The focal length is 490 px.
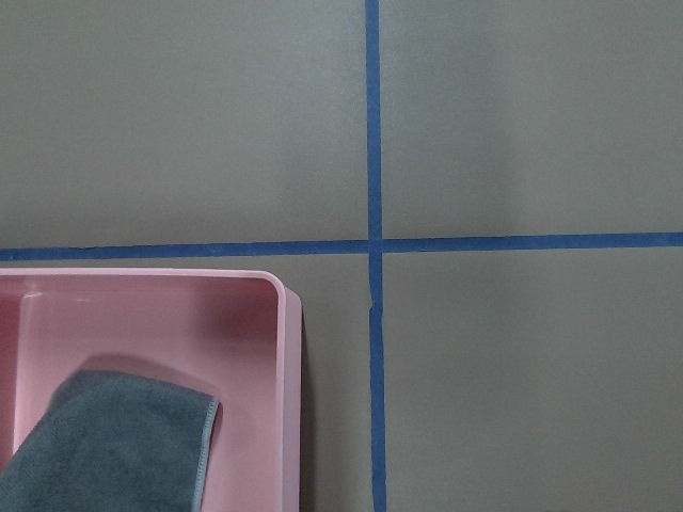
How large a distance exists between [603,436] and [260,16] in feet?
1.34

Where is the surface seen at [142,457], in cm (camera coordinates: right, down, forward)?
(-14.3, 14.5, 35.2)

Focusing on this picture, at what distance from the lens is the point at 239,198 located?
0.38 m

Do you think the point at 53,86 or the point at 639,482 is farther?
the point at 53,86

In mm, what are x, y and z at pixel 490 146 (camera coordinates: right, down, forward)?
(111, -81, 370)

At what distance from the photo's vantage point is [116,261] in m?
0.39

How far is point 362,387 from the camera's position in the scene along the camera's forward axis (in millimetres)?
365

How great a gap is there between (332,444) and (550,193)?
0.804 ft

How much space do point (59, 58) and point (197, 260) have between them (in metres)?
0.21

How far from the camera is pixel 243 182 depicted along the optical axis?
384mm

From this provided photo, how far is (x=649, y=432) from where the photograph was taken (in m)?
0.35

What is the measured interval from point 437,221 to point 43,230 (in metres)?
0.31

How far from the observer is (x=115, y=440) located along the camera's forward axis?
1.142 feet

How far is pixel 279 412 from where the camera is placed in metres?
0.27

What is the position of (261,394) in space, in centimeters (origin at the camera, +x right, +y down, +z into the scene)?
(-6.1, 10.5, 37.0)

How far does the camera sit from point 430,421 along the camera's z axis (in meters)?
0.36

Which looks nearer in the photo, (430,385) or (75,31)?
(430,385)

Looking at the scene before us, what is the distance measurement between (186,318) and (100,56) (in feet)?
0.74

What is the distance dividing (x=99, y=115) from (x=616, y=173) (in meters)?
0.40

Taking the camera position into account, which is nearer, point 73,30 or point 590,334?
point 590,334

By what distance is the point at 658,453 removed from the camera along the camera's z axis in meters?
0.34
